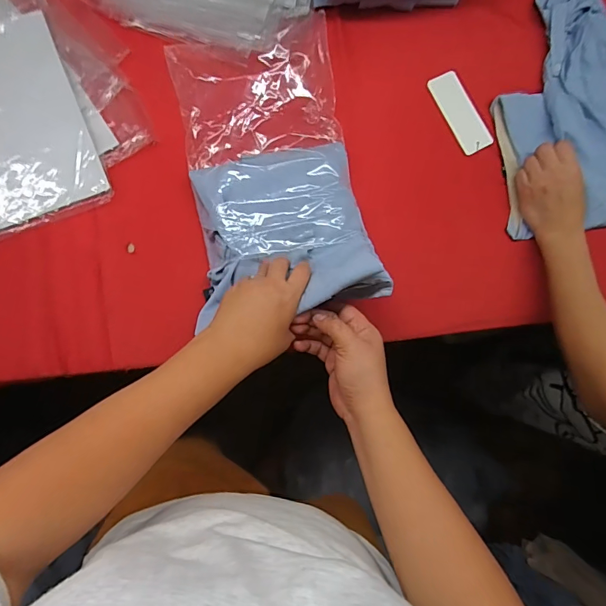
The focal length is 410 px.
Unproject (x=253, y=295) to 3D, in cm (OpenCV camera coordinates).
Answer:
(-5.2, -0.7, 42.8)

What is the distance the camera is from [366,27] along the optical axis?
58.6cm

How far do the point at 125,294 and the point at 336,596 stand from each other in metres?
0.421

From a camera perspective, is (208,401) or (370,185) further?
(370,185)

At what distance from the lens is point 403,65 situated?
1.933 ft

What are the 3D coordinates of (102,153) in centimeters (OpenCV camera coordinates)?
(-26.0, -19.4, 53.3)

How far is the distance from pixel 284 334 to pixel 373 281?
114mm

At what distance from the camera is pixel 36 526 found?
11.17 inches

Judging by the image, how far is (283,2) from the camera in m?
0.573

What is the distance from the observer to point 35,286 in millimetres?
512

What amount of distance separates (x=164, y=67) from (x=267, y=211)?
0.240 meters

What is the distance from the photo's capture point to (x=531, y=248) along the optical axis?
1.871ft

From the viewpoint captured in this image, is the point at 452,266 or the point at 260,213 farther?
the point at 452,266

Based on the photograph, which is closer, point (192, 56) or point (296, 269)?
point (296, 269)

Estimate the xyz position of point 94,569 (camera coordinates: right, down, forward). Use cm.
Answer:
(-12.0, 15.3, 23.5)

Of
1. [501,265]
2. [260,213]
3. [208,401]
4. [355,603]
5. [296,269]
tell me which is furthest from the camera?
[501,265]

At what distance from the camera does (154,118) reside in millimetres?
537

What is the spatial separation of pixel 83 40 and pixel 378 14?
41.0 centimetres

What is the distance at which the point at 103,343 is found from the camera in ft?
1.710

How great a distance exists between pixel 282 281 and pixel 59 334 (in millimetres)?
294

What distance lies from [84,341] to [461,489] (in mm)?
1176

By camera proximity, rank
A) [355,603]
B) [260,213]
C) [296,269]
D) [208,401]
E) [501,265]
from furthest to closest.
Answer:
[501,265] → [260,213] → [296,269] → [208,401] → [355,603]

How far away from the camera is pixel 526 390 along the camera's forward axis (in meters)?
0.786
